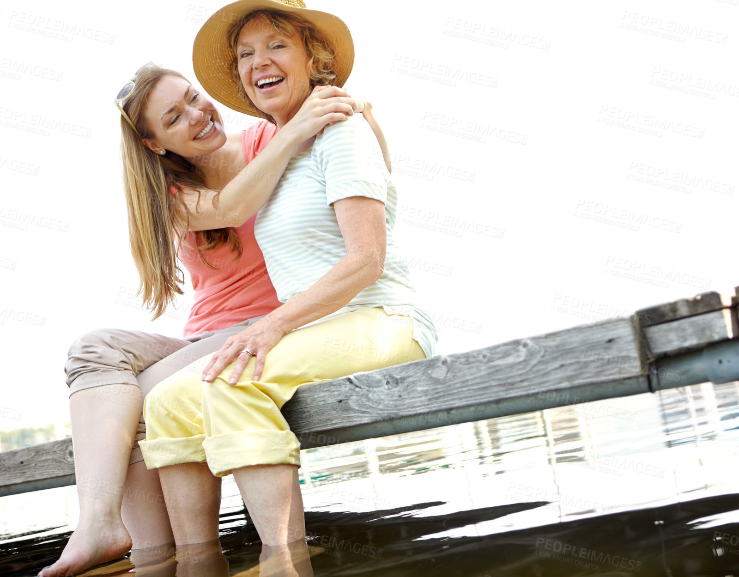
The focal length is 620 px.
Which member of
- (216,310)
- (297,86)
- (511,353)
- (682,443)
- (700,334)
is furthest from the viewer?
(682,443)

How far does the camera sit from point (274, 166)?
1726 mm

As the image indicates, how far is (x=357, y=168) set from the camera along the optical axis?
159 cm

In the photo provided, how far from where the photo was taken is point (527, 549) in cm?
142

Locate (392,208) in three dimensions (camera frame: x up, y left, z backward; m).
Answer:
(0.24, -0.07, -1.84)

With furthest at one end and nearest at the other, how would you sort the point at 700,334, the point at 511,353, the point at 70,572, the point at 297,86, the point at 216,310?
the point at 216,310, the point at 297,86, the point at 70,572, the point at 511,353, the point at 700,334

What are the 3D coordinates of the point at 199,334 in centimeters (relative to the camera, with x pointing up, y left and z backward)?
(-17, 61, -224)

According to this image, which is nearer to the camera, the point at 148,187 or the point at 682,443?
the point at 148,187

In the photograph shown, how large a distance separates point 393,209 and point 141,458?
1029 millimetres

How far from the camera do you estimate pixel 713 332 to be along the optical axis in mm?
1021

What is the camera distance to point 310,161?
1737 mm

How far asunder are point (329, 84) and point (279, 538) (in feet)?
4.42

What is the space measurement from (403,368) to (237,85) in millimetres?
1358

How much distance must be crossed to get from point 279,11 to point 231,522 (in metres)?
2.00

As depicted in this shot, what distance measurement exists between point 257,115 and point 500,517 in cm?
162

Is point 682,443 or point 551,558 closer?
point 551,558

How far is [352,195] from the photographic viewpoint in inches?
61.3

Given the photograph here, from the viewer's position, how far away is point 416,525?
1954 millimetres

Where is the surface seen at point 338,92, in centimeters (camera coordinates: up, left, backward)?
(55, 9, -174)

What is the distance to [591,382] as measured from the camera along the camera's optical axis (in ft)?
3.72

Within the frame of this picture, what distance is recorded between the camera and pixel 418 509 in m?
2.30

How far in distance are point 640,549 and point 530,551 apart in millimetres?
230
